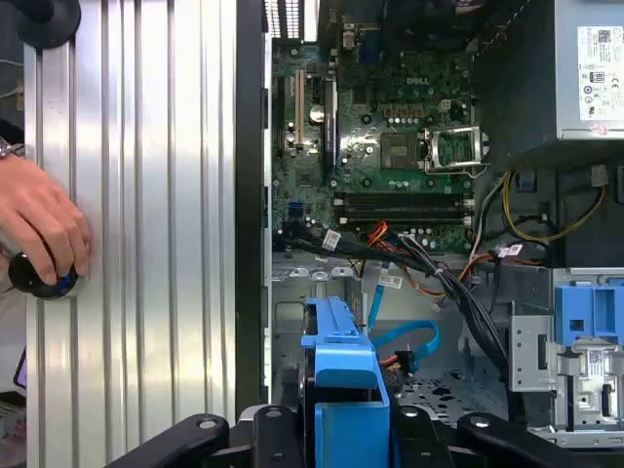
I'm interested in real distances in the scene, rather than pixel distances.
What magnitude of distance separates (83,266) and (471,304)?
16.40 inches

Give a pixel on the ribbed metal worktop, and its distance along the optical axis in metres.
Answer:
(155, 194), 0.463 metres

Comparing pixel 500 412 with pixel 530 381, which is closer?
pixel 530 381

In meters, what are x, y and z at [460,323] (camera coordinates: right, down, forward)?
(0.182, 0.102, 0.464)

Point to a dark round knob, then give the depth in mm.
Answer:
(37, 282), 408 mm

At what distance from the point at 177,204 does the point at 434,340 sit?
327 millimetres

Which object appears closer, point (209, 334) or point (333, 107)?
point (333, 107)

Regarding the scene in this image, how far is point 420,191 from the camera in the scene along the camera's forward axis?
451 mm

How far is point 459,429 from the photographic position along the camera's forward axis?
11.0 cm

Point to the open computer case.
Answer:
(380, 224)

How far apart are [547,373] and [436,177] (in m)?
0.235

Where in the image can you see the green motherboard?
[390,145]

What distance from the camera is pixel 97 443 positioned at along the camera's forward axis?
45.5 cm

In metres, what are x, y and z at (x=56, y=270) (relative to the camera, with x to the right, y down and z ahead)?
(-0.274, 0.035, 0.414)

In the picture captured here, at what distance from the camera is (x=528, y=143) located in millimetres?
352

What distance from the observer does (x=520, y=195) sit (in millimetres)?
462

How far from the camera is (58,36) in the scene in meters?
0.457

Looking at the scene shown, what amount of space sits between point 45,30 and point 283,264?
39.7cm

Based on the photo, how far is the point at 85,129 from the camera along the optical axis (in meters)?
0.461

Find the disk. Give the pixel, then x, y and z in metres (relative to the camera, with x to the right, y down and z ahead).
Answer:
(343, 374), at (0.010, 0.040, 0.112)

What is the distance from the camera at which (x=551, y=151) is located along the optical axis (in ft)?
1.154
